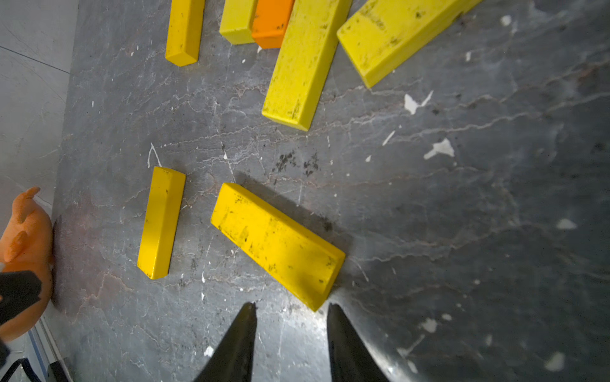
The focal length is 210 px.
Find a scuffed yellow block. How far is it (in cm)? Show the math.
Position in the image: (310, 43)
Endpoints: (280, 50), (329, 66)
Span in pixels = sqrt((329 - 280)**2 + (66 - 50)**2) = 52 px
Physical span ~ 3.1 cm
Distance = focal length * physical span / span in pixels = 210 * 3.1 / 52 = 12.5 cm
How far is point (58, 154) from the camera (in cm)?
44.3
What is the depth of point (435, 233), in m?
0.094
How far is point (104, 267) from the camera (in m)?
0.269
